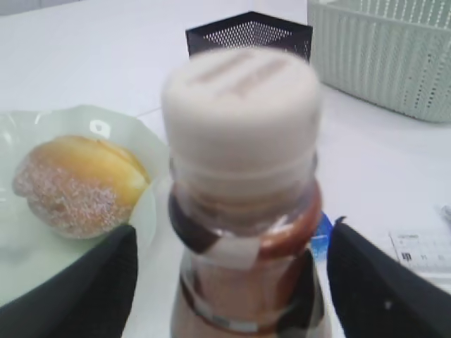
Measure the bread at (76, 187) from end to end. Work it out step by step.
Physical span ≈ 6.5 cm
Edges: (49, 225), (110, 142)
Span in the image = √((110 - 49)² + (225 - 142)²) = 103 px
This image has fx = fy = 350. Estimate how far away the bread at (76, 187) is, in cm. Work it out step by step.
Depth = focal length × physical span / span in the image = 350 × 6.5 / 103 = 22.1 cm
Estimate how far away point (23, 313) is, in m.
0.068
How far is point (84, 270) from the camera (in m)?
0.087
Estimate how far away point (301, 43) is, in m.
0.259
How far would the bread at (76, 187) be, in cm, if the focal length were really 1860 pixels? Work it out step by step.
Depth = focal length × physical span / span in the image = 1860 × 6.5 / 103 = 117.4 cm
